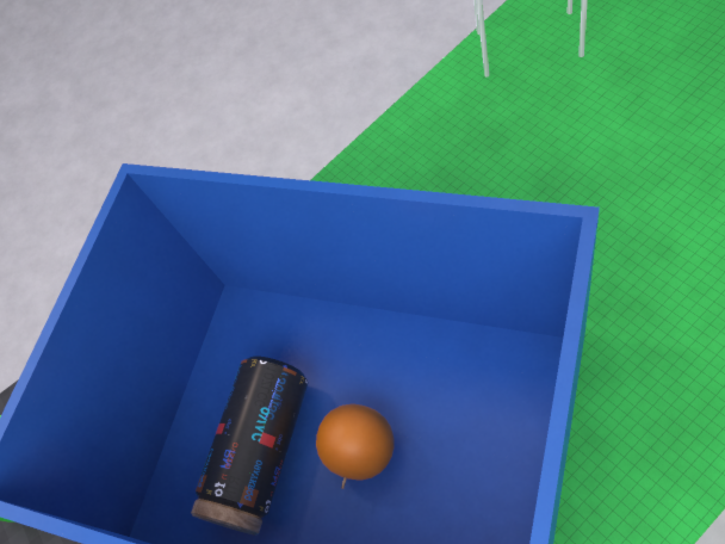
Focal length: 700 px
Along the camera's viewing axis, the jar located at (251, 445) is 62.6 cm out.
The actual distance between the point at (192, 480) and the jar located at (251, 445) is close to 11.0 cm.
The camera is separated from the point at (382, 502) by 64.2 cm.
